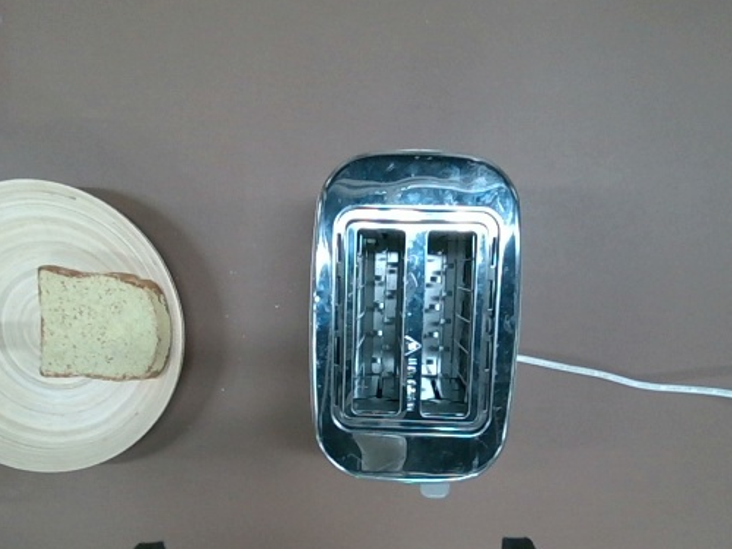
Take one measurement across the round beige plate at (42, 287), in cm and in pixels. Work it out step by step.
True size ≈ 30.2 cm
Edges: (42, 182), (42, 470)
Size in pixels = 470 − 182 = 288 px
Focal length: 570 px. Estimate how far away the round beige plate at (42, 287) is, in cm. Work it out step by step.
Distance = focal length × true size / size in pixels = 570 × 30.2 / 288 = 59.8 cm
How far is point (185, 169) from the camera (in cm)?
59.1
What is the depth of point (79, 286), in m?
0.576
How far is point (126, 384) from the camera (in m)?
0.601
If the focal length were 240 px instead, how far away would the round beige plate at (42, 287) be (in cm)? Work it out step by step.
Distance = focal length × true size / size in pixels = 240 × 30.2 / 288 = 25.2 cm
